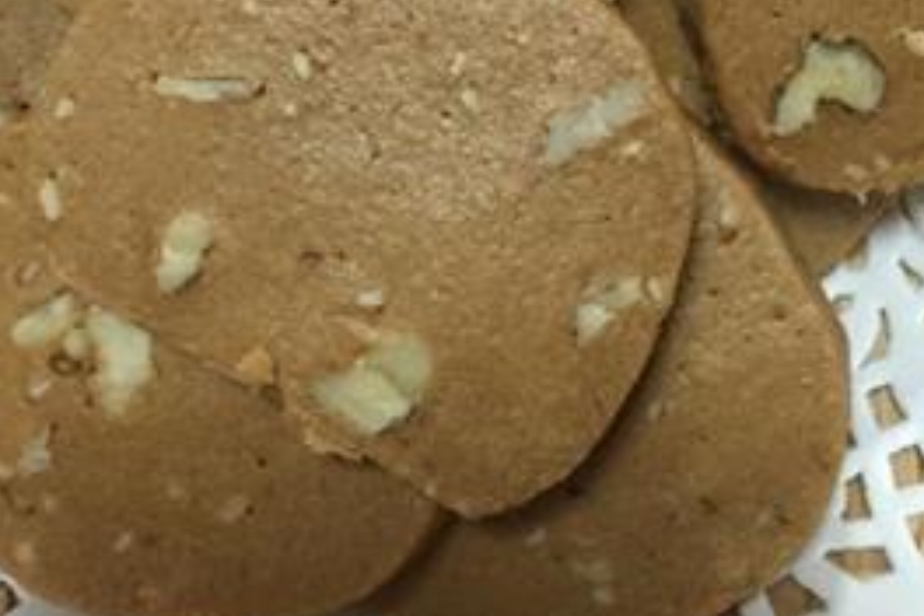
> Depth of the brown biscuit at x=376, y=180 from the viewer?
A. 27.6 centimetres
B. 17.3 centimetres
A
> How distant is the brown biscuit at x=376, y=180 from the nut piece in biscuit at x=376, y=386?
1.9 centimetres.
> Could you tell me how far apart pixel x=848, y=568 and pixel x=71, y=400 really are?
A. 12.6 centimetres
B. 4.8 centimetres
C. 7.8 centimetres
C
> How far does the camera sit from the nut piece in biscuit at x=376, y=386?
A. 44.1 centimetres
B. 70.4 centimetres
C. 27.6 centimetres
C
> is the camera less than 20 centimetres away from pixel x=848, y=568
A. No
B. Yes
A
